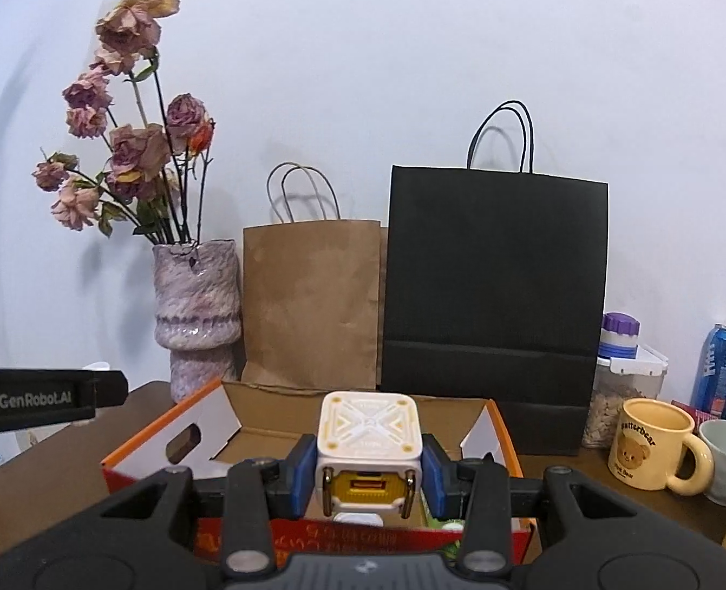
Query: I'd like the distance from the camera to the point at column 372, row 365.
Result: 51.7 cm.
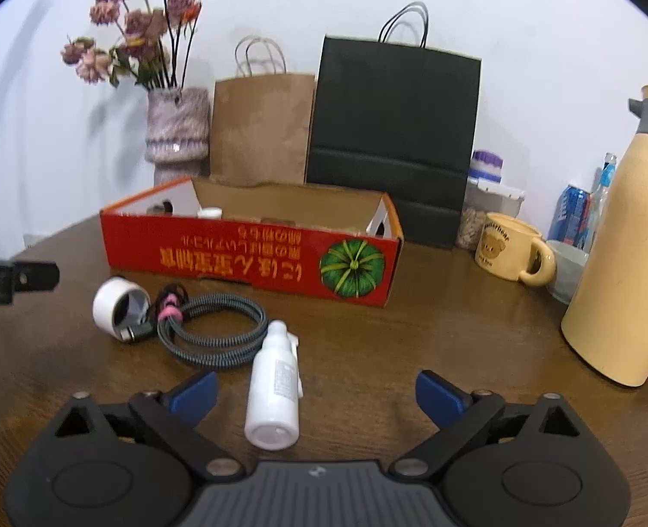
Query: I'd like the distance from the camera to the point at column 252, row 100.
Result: 53.7 cm.
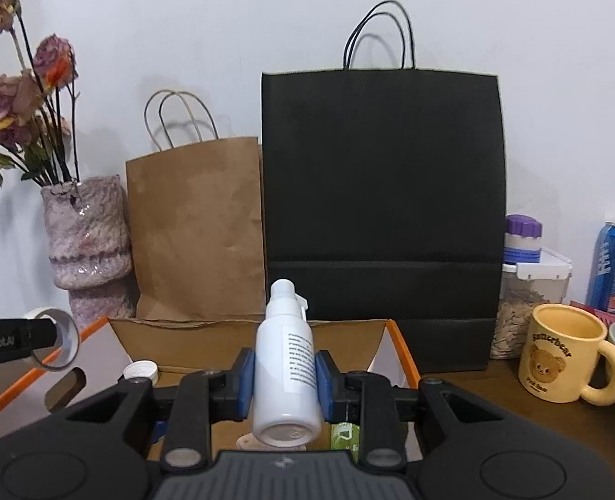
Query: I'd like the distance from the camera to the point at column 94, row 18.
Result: 42.0 cm.
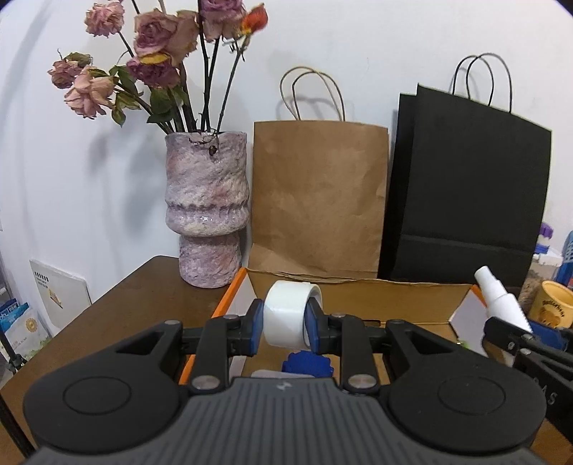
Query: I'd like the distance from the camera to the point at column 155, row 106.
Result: 32.3 cm.
